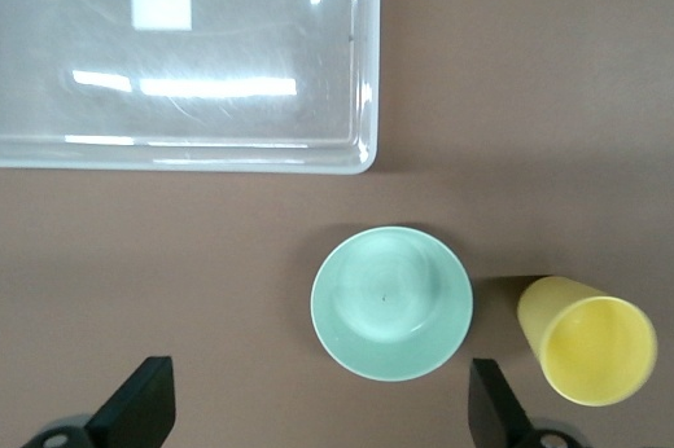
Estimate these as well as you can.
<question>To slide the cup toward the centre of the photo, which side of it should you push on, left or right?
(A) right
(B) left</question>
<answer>A</answer>
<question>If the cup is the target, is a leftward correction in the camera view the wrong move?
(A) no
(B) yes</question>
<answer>B</answer>
